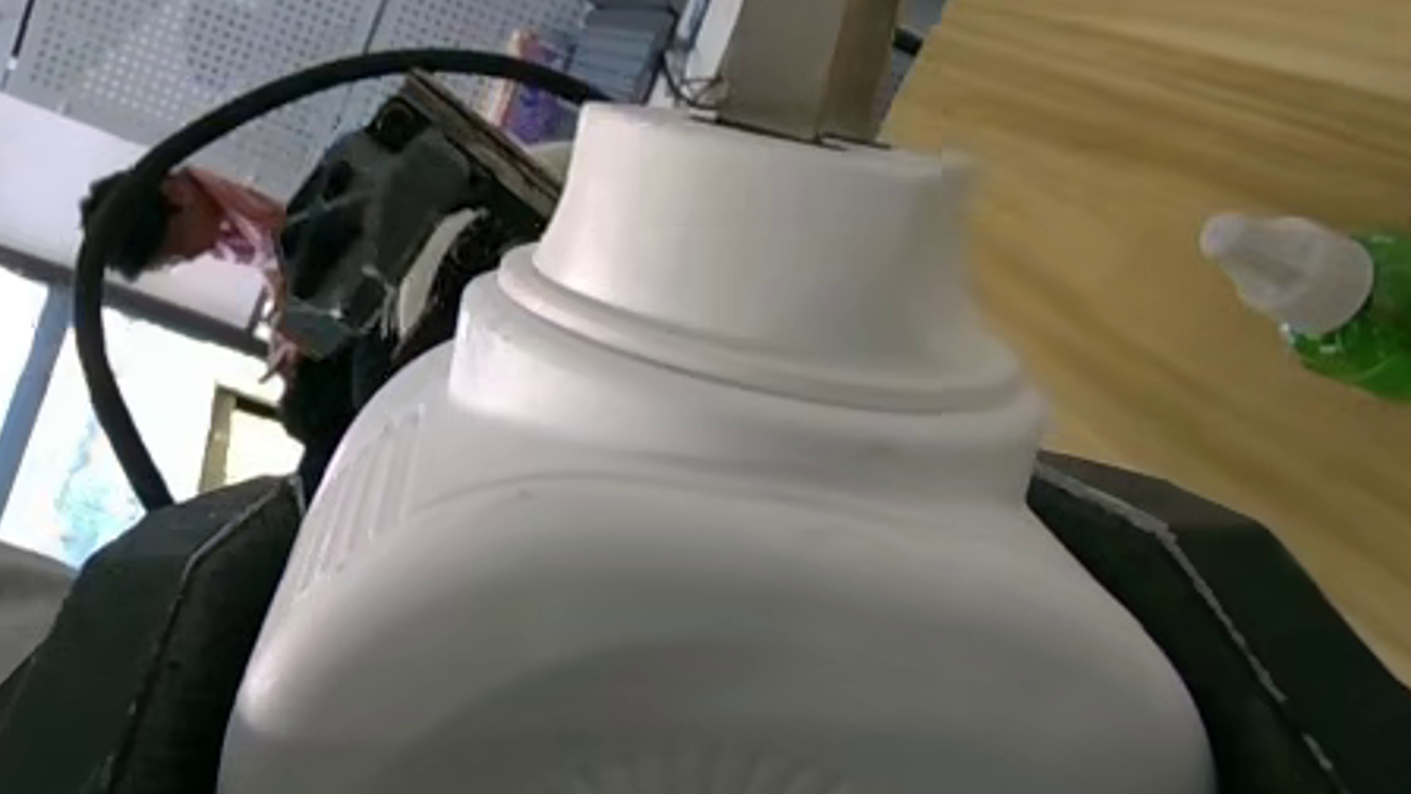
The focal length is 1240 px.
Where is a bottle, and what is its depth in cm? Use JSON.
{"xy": [1381, 313], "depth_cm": 32.1}
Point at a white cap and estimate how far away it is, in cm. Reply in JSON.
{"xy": [1305, 275], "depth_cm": 31.7}
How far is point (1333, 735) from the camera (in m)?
0.06
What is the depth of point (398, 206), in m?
0.18
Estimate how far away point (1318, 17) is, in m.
0.41
